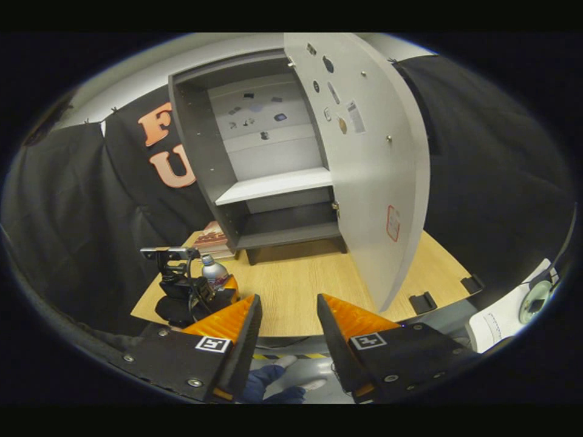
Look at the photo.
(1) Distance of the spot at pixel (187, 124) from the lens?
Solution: About 45.1 cm
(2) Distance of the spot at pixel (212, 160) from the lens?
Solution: About 63.8 cm
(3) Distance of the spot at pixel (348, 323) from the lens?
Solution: About 9.4 cm
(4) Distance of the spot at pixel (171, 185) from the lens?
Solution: About 96.5 cm
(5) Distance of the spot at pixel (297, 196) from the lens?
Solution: About 99.9 cm
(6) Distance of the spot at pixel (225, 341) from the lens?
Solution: About 6.7 cm
